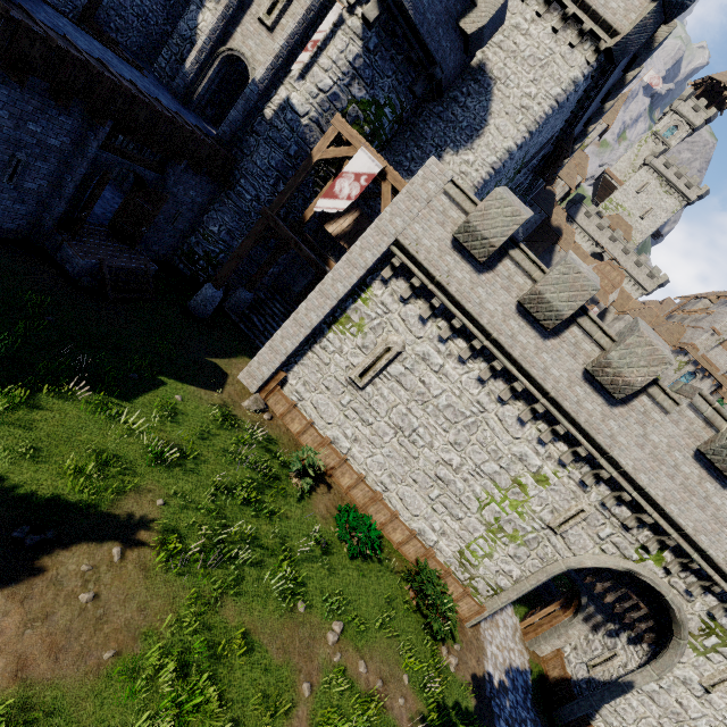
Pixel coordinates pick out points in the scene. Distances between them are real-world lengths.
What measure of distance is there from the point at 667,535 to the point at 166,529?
15.2 m

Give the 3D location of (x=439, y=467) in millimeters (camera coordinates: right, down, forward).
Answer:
(2883, 3967, 13875)

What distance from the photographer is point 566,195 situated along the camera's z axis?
5312 cm

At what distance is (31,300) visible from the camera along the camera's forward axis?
1023 centimetres

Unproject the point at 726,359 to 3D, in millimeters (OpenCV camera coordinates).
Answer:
(44493, -487, 44562)

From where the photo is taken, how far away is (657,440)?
11.4 meters

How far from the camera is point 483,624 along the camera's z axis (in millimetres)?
15344

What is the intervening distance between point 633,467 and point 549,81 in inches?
648

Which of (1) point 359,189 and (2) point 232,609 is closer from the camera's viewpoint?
(2) point 232,609

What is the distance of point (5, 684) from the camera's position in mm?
5363

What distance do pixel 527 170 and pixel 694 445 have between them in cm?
1989

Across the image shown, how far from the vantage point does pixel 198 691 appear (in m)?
6.57

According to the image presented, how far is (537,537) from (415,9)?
66.4 feet

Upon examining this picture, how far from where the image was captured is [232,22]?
49.4ft

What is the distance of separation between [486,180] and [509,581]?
17.5 meters

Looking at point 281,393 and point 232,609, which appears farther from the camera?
point 281,393

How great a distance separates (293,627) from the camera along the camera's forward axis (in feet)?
30.2

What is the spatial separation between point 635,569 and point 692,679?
4666mm

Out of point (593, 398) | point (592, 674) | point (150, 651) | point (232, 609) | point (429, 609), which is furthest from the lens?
point (592, 674)

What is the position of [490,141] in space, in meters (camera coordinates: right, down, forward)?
(5.93, -10.41, 17.03)

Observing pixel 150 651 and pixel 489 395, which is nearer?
pixel 150 651

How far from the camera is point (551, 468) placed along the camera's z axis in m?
12.9

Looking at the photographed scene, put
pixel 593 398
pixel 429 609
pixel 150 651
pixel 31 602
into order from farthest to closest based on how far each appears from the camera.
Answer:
pixel 429 609
pixel 593 398
pixel 150 651
pixel 31 602
